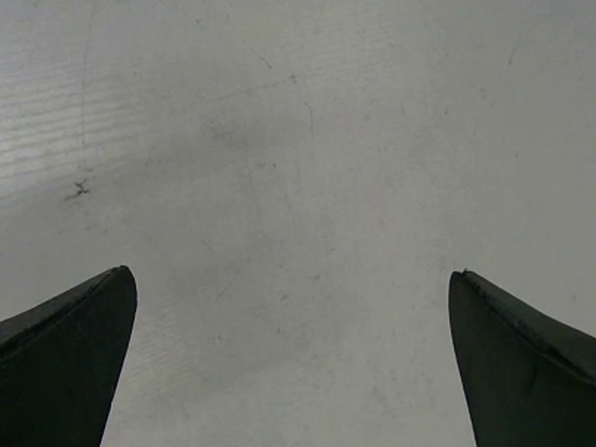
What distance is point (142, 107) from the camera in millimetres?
308

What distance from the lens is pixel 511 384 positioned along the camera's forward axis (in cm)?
10.4

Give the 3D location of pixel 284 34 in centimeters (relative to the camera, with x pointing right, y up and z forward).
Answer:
(-0.8, 11.2, 33.9)

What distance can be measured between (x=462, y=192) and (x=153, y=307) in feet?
0.730

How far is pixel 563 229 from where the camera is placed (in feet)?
1.467

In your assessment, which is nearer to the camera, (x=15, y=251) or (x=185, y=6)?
(x=15, y=251)

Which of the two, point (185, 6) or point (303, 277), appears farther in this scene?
point (303, 277)

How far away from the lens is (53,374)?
0.342 feet

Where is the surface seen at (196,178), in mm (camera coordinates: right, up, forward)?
(-56, 25, 323)

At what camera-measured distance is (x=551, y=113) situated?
0.434 meters

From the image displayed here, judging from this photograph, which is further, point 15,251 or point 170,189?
point 170,189

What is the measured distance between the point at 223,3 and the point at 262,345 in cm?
19.9

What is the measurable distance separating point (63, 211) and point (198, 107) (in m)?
0.090

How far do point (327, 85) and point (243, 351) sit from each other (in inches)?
6.60

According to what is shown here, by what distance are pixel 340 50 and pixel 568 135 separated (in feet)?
0.687

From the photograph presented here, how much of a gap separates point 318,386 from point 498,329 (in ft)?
0.876

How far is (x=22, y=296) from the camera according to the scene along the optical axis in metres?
0.290

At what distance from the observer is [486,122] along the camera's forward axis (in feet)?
1.336

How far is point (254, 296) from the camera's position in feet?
1.122

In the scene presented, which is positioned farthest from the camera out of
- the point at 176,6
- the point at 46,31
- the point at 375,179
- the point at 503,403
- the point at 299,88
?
the point at 375,179

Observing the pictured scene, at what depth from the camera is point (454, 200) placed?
0.400m

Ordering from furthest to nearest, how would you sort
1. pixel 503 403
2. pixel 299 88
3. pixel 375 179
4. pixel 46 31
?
pixel 375 179
pixel 299 88
pixel 46 31
pixel 503 403

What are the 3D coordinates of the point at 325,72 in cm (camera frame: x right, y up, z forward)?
(1.7, 9.3, 35.2)
